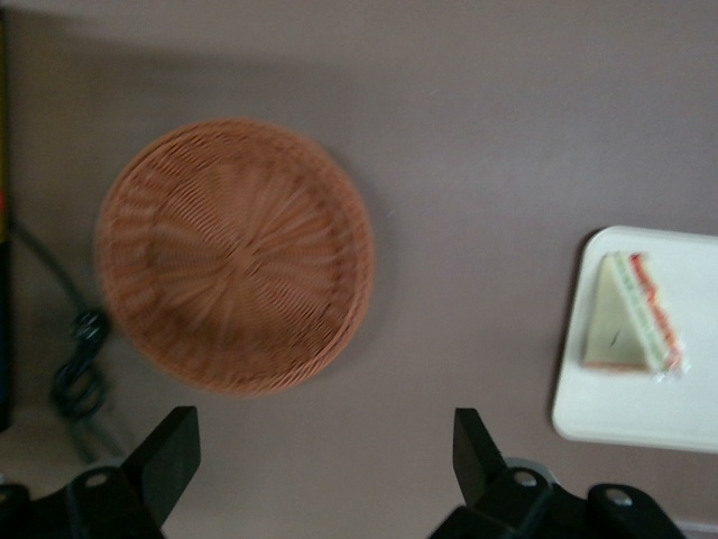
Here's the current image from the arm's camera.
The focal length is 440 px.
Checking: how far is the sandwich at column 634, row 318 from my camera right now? approx. 18.6 inches
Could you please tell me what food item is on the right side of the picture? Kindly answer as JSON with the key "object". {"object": "sandwich"}
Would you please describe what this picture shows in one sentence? A round reddish-brown woven basket sits on a grey surface beside a white tray holding a triangular sandwich, with a dark coiled cable at the left and black gripper fingers at the bottom.
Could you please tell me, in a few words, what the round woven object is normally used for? Holding or serving items
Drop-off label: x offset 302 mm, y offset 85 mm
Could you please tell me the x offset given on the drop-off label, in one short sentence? The x offset is 302 mm.
